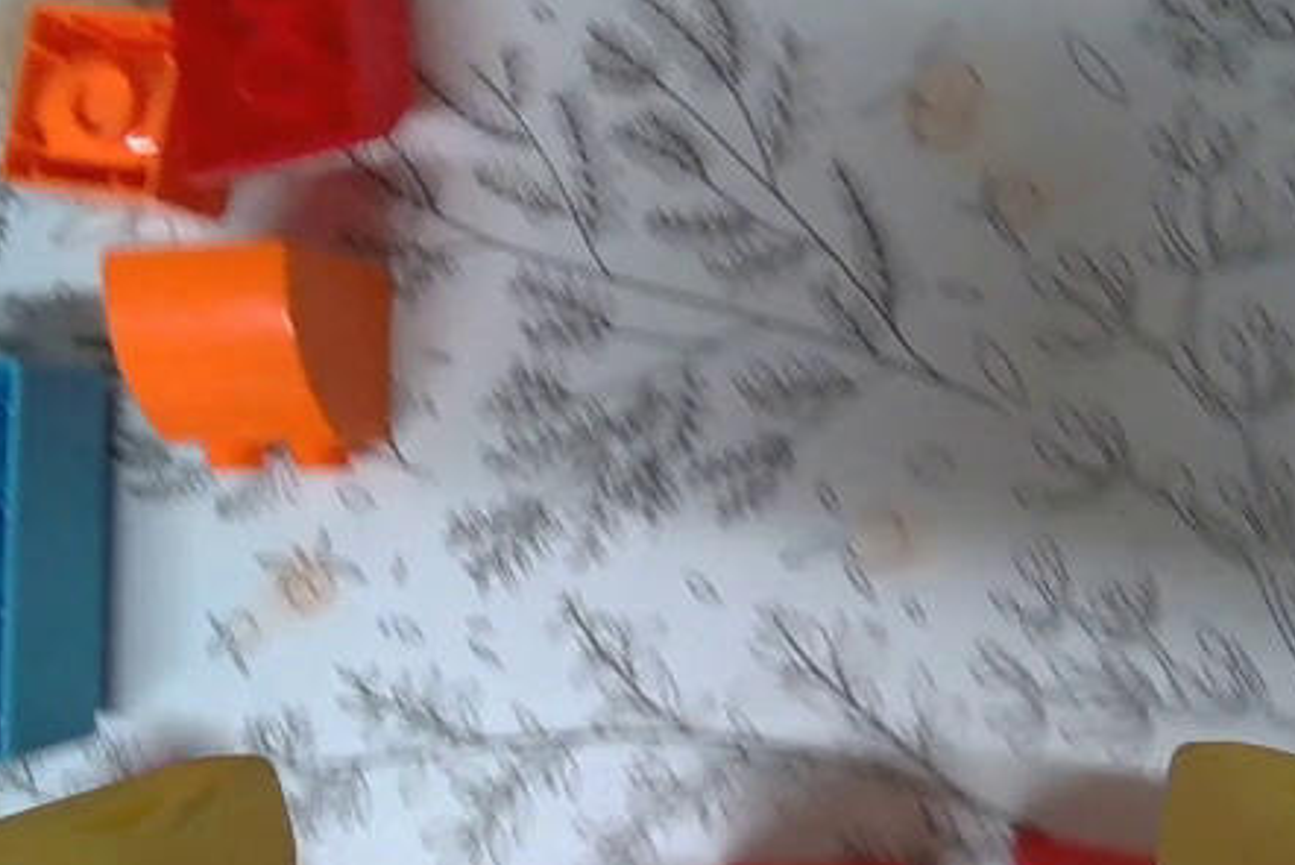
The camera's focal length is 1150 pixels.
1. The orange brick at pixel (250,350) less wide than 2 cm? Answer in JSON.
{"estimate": false}
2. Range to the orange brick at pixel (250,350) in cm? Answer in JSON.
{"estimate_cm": 16.6}
